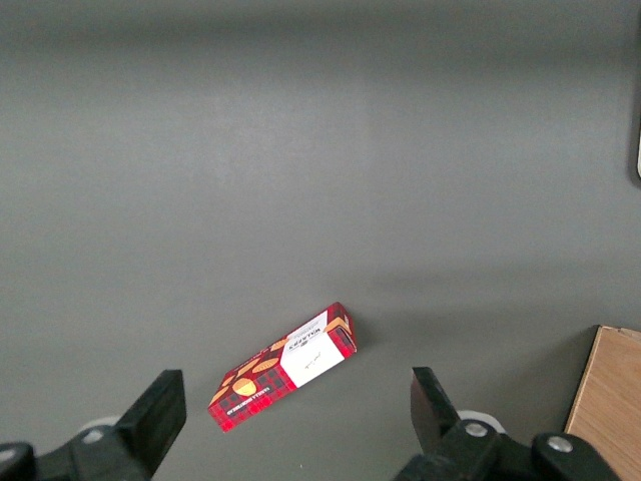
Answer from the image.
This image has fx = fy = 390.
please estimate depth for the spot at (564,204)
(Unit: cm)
53.4 cm
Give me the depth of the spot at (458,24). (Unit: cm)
49.8 cm
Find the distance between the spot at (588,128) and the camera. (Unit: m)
0.519 m
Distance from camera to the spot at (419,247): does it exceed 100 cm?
no
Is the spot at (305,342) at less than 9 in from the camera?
no
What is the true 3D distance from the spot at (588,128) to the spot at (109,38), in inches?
25.6 in
